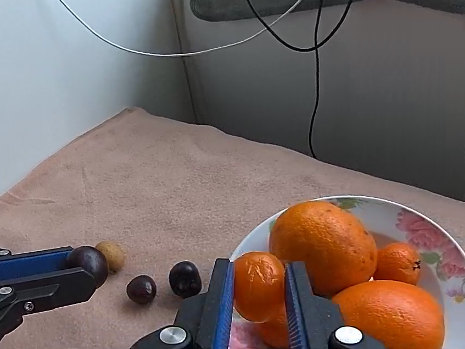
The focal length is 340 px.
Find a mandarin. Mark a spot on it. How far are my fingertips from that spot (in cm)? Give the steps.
Where the fingertips would meet: pixel (257, 278), depth ≈ 12.9 cm
Mandarin: pixel (259, 293), depth ≈ 12.4 cm
Ahead = object depth − fingertip depth = 12.4 − 12.9 = -0.5 cm
Right of the fingertips ≈ 0.1 cm
Down from the fingertips ≈ 0.4 cm
Straight-line distance = √(ahead² + right² + down²) = √((-0.5)² + 0.1² + 0.4²) = 0.6 cm
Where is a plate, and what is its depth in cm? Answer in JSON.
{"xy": [462, 294], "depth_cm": 18.9}
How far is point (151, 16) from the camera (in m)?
0.489
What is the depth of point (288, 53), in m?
0.453
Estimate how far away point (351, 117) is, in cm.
45.3
